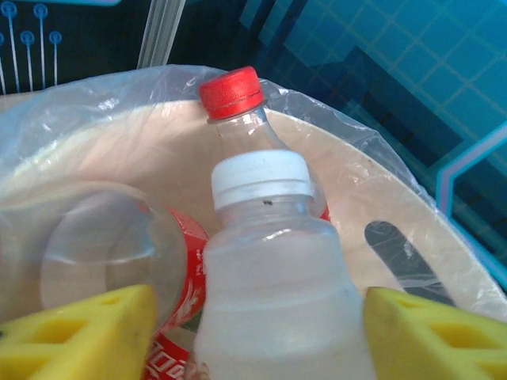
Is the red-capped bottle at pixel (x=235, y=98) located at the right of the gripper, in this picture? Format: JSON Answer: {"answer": false}
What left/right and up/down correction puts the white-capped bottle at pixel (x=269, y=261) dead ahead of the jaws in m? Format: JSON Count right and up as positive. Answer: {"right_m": 0.004, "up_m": 0.010}
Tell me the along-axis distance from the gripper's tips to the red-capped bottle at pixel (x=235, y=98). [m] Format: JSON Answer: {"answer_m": 0.082}
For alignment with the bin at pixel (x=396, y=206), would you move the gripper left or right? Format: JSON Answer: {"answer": "right"}
